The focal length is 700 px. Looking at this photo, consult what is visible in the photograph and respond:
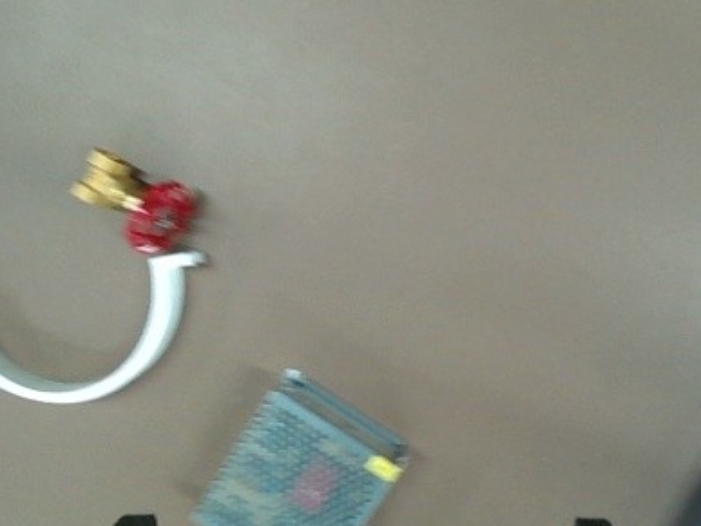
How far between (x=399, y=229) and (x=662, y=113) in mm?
191

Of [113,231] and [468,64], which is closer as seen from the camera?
[468,64]

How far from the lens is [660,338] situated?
46.6 centimetres

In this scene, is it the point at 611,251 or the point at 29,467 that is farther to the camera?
the point at 29,467

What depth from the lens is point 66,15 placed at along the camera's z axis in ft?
1.618

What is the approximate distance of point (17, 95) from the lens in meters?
0.503

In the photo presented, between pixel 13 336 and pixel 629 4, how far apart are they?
1.583 feet

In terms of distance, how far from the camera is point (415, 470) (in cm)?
49.6

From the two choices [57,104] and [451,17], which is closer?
[451,17]

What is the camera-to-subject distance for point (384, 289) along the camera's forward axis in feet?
1.593

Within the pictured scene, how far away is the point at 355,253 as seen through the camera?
48.6cm

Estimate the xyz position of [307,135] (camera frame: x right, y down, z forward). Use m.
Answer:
(-0.028, -0.086, 0.482)

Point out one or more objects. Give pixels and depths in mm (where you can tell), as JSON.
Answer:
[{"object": "white curved clip", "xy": [60, 390], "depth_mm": 505}, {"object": "mesh box", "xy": [297, 477]}, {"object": "red valve", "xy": [149, 205], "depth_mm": 455}]

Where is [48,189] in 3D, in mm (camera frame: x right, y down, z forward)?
(-209, -50, 507)

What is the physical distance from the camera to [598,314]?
0.470m

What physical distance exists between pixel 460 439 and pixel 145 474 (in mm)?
231

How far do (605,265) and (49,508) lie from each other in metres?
0.440

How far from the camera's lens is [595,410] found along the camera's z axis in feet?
1.563
